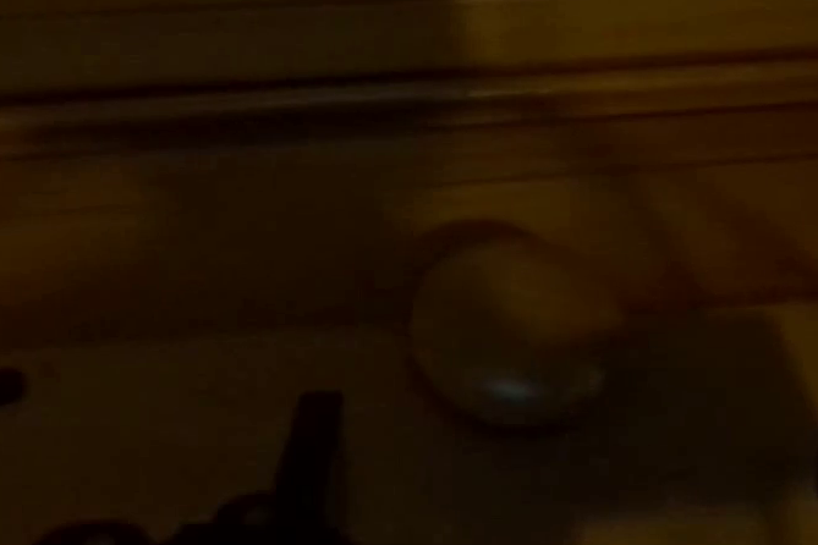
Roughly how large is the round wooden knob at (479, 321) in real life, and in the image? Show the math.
Physical span ~ 4.2 cm
Edge pixels: (413, 300), (602, 362)
Span in pixels = sqrt((602 - 413)**2 + (362 - 300)**2) = 199 px
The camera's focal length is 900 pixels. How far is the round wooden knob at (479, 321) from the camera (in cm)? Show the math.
Depth = focal length * physical span / span in pixels = 900 * 4.2 / 199 = 19.0 cm
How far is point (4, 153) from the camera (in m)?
0.232
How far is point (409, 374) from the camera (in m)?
0.193
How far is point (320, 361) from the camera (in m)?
0.196
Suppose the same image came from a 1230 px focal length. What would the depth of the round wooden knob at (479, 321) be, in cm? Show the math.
Depth = focal length * physical span / span in pixels = 1230 * 4.2 / 199 = 26.0 cm
